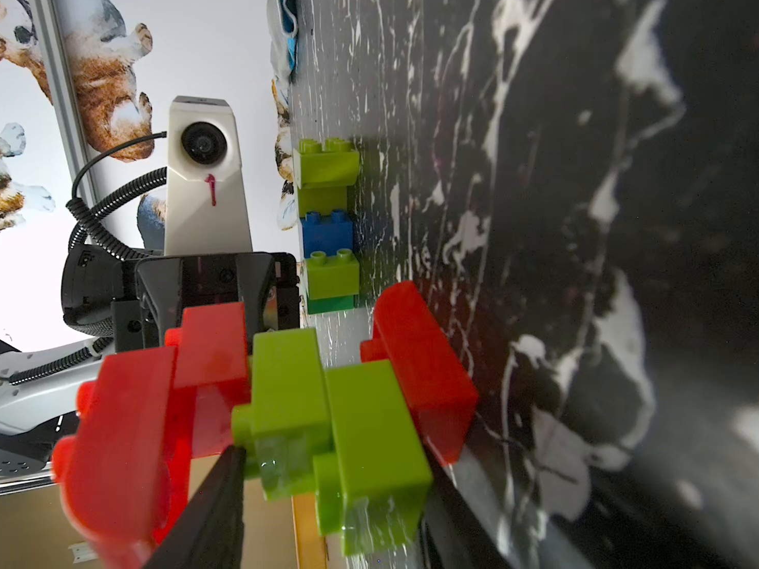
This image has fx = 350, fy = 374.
> Please tell me how far I should go up or down in the gripper's own frame to center on the red lego brick seen at x=410, y=341. (in cm) Use a full sentence.
On the wrist cam picture, the red lego brick seen at x=410, y=341 is away from where the fingers aim, vertically, by 2.6 cm up.
> fingertips to the red lego brick seen at x=410, y=341, forward component along the gripper's pointing direction only (cm)? Use a full sentence.
The fingertips would draw even with the red lego brick seen at x=410, y=341 after a forward move of 1.6 cm.
> How far across, left or right, is the red lego brick seen at x=410, y=341 from the jaws (cm)? Use a full sentence.
The lateral shift required before the jaws line up with the red lego brick seen at x=410, y=341 is 2.1 cm right.
